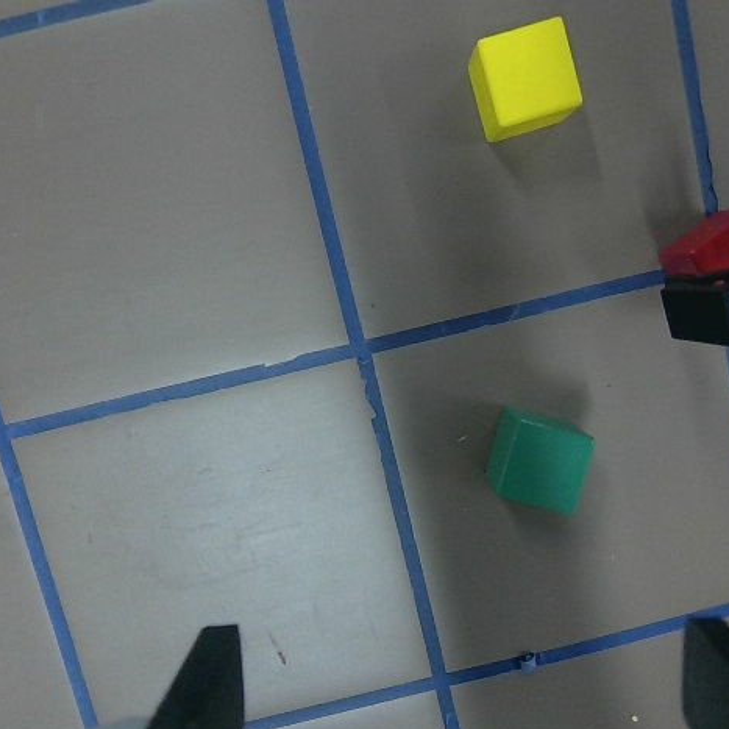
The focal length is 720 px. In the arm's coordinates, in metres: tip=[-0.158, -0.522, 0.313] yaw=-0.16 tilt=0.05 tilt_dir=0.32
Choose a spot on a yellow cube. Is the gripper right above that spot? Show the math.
Yellow cube: at (523, 71)
Spot straight below the gripper: (401, 422)
Error right in the image ~ 0.071 m
Error up in the image ~ 0.206 m
Image right, in the arm's axes = (cos(yaw), sin(yaw)) = (cos(-0.16), sin(-0.16)) = (0.987, -0.159)
Image up, in the arm's axes = (-sin(yaw), cos(yaw)) = (0.159, 0.987)
Move = error right * image right + error up * image up = 0.071 * (0.987, -0.159) + 0.206 * (0.159, 0.987) = (0.103, 0.192) m
Target = tip + move = (-0.158, -0.522) + (0.103, 0.192) = (-0.055, -0.330) m
Distance to move = sqrt(0.103**2 + 0.192**2) = 0.218 m
Lined up (within 0.02 m)? 0.218 >= 0.02, so no
